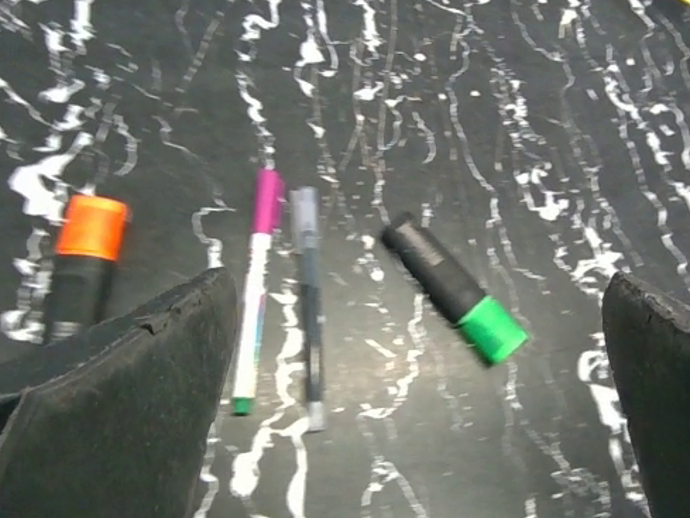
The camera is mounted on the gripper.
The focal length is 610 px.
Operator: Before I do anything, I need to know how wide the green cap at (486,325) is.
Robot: 3.5 cm
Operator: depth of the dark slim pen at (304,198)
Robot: 37.3 cm
